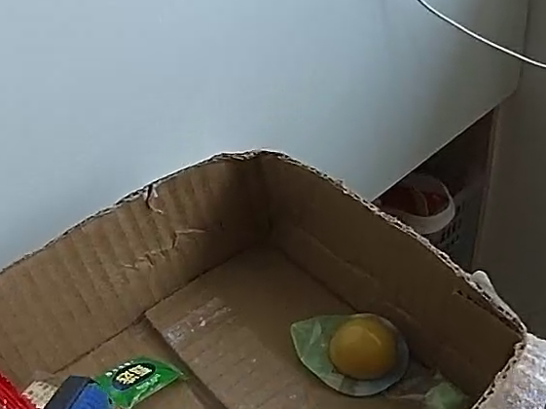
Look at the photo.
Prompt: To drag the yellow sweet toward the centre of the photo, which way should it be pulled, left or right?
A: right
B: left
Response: B

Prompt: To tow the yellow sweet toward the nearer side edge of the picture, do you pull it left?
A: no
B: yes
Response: A

